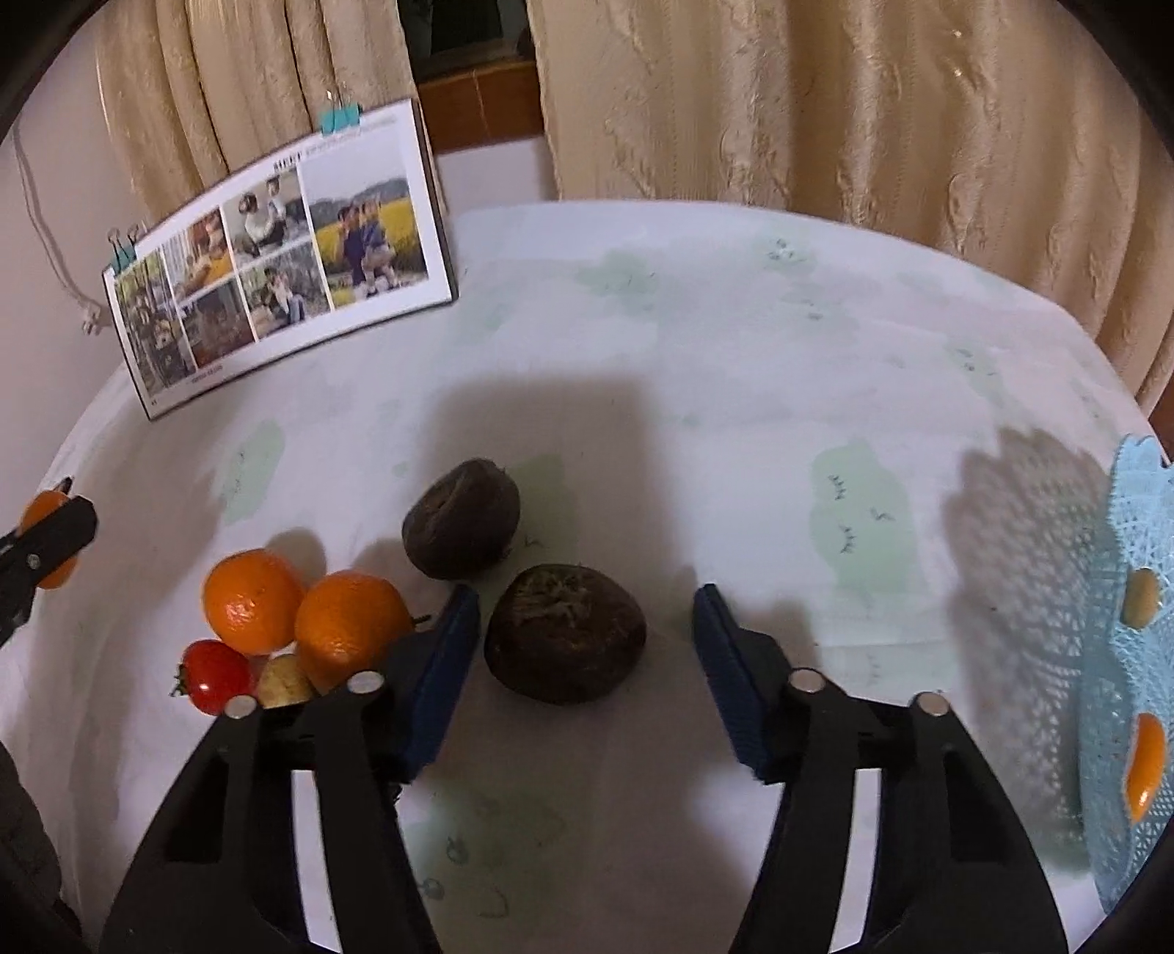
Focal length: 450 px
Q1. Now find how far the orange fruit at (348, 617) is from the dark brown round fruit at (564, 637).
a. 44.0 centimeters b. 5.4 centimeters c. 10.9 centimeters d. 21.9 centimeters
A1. b

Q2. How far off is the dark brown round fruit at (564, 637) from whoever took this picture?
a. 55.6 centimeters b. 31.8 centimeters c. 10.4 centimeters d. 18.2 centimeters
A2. c

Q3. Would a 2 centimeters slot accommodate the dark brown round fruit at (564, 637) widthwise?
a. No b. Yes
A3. a

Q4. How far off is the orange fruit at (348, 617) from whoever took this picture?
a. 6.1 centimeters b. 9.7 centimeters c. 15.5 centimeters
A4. b

